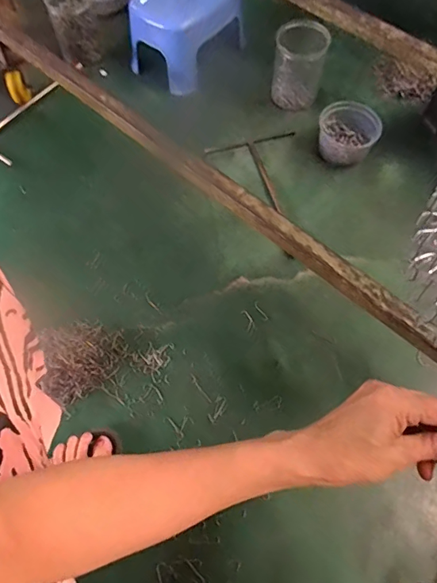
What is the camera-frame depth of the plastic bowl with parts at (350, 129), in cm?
87.9
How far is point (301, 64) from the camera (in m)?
0.875
